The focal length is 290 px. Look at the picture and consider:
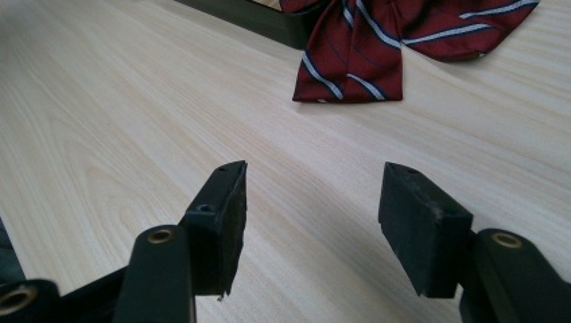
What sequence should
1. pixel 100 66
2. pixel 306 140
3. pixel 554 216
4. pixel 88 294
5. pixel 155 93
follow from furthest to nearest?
pixel 100 66, pixel 155 93, pixel 306 140, pixel 554 216, pixel 88 294

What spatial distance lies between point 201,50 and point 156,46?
1.97 inches

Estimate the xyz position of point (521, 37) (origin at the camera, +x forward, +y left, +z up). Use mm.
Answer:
(164, -133, 70)

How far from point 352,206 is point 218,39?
173mm

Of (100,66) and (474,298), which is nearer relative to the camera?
(474,298)

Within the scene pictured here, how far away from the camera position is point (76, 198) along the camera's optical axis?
20.5 centimetres

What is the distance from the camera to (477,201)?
13.5cm

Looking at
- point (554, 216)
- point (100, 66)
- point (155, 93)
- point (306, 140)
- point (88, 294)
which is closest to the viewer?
point (88, 294)

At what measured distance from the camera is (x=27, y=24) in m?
0.348

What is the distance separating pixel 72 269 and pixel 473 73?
0.265 meters

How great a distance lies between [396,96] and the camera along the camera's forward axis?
0.545 ft

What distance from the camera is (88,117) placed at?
9.45 inches

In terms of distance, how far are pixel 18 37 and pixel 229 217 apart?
16.84 inches

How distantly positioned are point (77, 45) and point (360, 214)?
1.065ft

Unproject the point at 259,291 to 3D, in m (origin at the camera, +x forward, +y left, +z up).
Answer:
(0.145, 0.013, -0.064)

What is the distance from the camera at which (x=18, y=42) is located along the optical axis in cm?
33.5

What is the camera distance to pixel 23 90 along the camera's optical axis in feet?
0.939

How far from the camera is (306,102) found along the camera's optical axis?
0.609ft

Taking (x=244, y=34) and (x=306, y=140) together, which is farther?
(x=244, y=34)

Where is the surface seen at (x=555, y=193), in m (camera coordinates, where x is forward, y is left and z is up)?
(0.128, -0.119, -0.014)

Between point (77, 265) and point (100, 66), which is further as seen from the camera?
point (100, 66)

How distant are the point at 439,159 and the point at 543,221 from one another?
48 millimetres

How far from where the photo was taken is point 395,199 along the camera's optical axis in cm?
8.9
